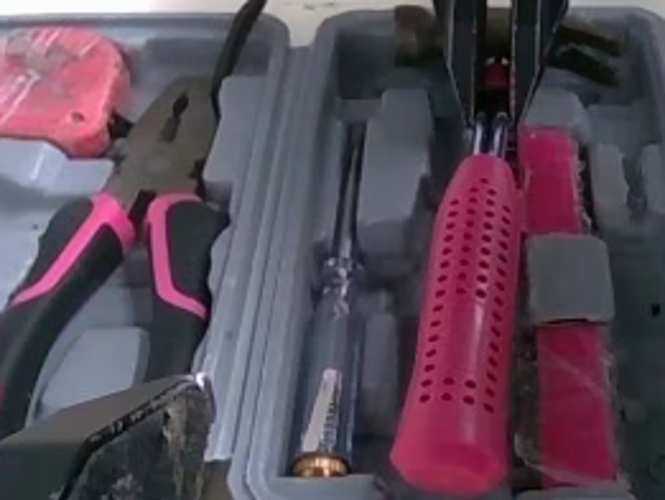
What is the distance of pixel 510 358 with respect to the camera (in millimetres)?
227

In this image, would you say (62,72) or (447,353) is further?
(62,72)

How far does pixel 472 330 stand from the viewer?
224mm

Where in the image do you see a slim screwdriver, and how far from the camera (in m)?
[329, 330], 0.249 m

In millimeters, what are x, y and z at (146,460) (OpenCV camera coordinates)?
(-15, 18, 86)

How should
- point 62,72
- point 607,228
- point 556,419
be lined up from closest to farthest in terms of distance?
point 556,419 < point 607,228 < point 62,72

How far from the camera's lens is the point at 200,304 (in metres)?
0.252

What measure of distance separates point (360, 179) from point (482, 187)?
1.63 inches

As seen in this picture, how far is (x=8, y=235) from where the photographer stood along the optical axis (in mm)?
302

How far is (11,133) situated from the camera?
0.312 m

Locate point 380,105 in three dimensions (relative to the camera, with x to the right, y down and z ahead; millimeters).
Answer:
(16, -42, 305)

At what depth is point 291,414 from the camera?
0.754 ft

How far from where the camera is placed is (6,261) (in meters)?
0.292

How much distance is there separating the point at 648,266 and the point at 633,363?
0.032m

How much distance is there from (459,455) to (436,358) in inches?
0.98

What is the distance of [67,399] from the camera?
251mm

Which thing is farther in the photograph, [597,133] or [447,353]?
[597,133]

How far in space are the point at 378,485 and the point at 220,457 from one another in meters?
0.035
